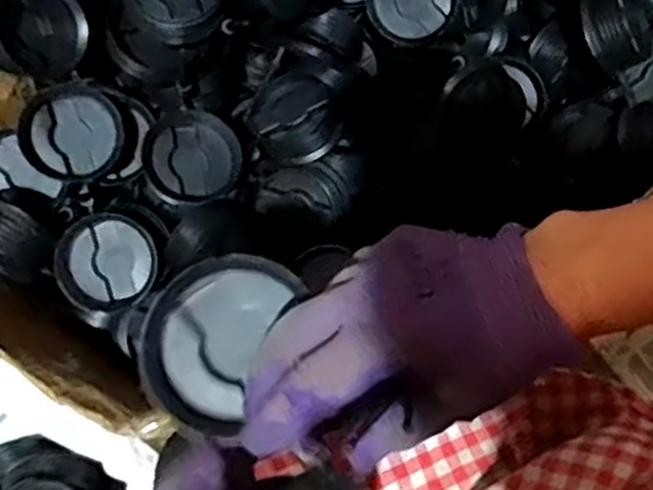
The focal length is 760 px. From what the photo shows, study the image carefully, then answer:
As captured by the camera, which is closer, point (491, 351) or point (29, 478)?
point (491, 351)

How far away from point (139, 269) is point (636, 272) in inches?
16.87

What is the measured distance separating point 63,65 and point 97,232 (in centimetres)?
13.9

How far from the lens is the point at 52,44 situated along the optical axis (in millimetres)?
621

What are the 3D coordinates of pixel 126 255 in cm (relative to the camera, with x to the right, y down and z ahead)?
(-15.8, 0.8, 62.6)

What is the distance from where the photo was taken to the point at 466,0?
643 mm

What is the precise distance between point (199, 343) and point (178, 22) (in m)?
0.295

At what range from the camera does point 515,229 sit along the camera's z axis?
1.045ft

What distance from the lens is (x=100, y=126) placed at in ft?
2.061

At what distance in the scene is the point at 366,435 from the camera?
1.044 ft

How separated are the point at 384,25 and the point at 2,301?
0.369m

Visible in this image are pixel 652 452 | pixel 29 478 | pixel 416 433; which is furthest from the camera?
pixel 29 478

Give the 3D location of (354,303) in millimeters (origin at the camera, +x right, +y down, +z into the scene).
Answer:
(11, 23, 300)

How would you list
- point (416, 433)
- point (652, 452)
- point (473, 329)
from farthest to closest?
point (652, 452) > point (416, 433) > point (473, 329)

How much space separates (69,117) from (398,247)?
40.4 cm

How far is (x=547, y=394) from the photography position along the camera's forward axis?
44.3 cm

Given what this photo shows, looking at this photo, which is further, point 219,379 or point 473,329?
point 219,379

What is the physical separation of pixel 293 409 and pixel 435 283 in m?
0.073

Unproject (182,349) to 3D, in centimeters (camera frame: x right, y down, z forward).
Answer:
(-6.2, 4.5, 34.6)

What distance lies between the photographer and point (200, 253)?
23.38 inches

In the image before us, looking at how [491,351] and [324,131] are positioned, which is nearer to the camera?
[491,351]

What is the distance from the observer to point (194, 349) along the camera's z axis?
34.7 cm

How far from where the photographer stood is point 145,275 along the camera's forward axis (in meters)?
0.624
